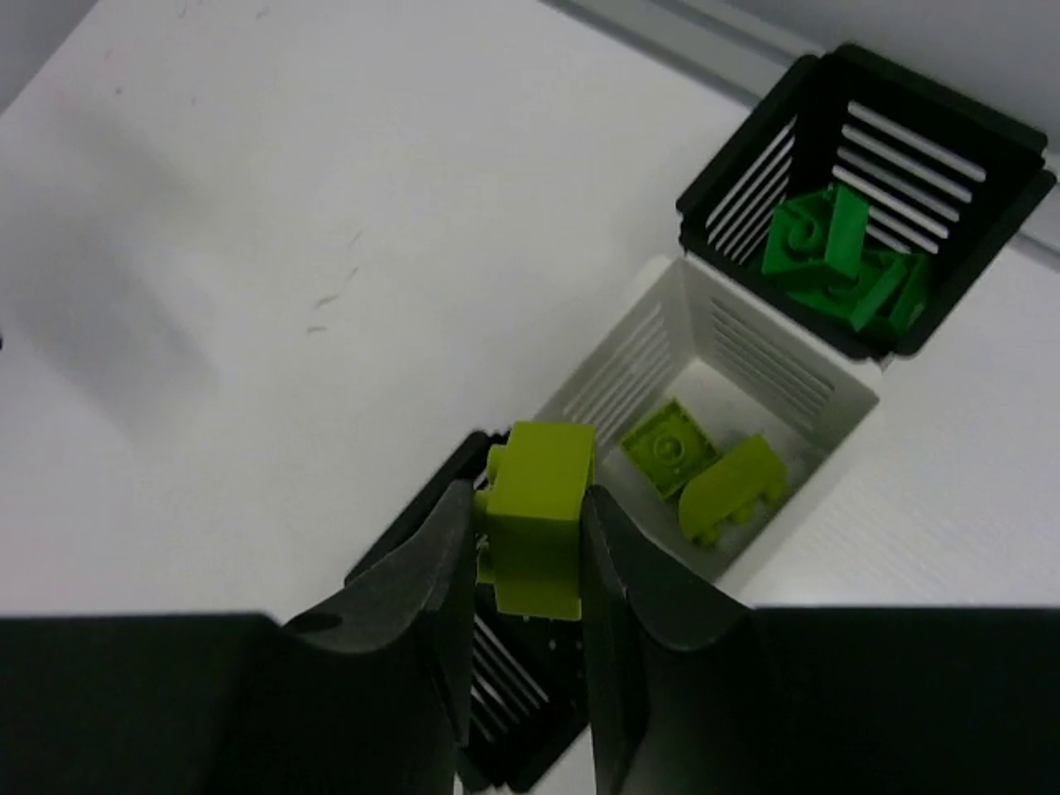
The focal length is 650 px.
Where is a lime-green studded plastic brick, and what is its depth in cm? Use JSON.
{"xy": [534, 515], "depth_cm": 12.7}
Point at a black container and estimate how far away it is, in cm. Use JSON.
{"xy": [746, 174], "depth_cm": 22.0}
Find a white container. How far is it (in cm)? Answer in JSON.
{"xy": [779, 373], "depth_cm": 23.2}
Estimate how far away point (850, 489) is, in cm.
27.3
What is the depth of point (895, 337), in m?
0.257
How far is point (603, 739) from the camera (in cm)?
9.9
